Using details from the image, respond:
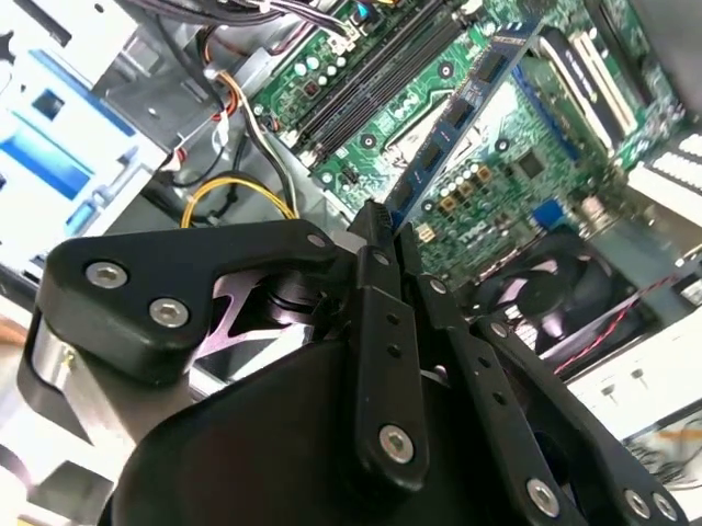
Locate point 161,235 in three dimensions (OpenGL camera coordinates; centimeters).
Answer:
(-3.9, 0.5, -9.0)

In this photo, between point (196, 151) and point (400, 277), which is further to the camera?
point (196, 151)

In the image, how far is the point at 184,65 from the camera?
0.242m

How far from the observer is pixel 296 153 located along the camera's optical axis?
0.332 m

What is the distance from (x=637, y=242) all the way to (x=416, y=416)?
0.300 metres

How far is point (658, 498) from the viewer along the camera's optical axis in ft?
0.278

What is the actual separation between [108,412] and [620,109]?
374 millimetres

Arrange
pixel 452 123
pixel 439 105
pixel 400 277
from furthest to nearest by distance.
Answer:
pixel 439 105 → pixel 452 123 → pixel 400 277

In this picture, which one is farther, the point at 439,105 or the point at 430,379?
the point at 439,105

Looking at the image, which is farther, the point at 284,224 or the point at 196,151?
the point at 196,151

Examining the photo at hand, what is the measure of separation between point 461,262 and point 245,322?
31.2 centimetres

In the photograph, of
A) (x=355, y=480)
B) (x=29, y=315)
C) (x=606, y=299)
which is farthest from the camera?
(x=606, y=299)

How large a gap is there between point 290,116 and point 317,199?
73 mm

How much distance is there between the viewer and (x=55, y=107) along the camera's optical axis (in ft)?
0.549

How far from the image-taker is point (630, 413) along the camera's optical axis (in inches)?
10.21

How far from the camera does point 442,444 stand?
79 mm

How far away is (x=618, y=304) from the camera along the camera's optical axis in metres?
0.245

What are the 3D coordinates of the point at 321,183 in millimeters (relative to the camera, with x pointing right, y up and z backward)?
(-22, 61, -351)

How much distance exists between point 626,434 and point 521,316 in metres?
0.093

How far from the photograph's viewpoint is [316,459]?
6.5cm

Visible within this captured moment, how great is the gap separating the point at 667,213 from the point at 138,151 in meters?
0.333

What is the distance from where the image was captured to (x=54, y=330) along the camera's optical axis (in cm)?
7.2

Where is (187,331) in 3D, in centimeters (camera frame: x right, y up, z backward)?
(-2.7, -1.2, -7.2)
